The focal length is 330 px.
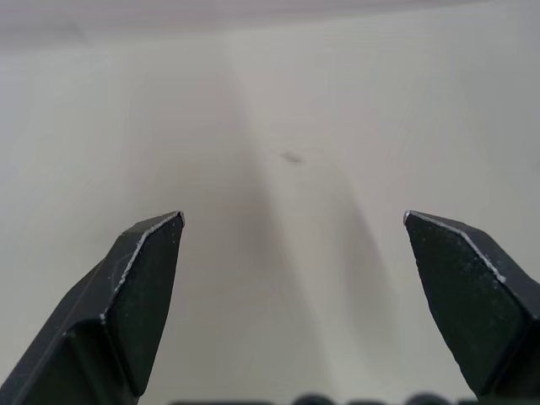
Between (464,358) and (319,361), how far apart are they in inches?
2.25

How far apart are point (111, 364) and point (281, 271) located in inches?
3.12

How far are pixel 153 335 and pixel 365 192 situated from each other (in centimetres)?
11.3

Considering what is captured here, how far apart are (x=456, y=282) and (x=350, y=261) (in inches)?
2.57

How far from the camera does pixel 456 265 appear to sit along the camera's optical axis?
2.94 inches

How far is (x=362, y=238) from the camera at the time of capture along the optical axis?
0.472ft

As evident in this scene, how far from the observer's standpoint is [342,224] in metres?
0.146

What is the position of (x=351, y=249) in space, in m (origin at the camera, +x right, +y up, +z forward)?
(0.035, -0.020, 0.141)

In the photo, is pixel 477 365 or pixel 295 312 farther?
pixel 295 312

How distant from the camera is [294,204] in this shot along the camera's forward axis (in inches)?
5.83

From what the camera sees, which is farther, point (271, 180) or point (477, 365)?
point (271, 180)

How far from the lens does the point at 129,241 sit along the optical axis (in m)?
0.072

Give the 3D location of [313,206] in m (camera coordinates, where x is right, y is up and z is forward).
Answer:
(0.019, -0.002, 0.149)

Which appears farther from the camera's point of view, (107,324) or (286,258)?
(286,258)

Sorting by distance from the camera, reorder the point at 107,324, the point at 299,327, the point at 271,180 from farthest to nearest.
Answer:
the point at 271,180, the point at 299,327, the point at 107,324

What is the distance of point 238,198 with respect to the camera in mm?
145

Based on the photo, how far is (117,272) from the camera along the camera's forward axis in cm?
6.4

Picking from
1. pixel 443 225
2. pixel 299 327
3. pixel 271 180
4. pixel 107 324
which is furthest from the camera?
pixel 271 180

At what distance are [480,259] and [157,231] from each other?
0.234 feet

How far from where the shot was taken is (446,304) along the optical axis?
78 millimetres

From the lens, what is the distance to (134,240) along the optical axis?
72mm

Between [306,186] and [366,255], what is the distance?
40 mm

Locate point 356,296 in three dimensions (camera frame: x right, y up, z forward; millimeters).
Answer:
(34, -38, 132)
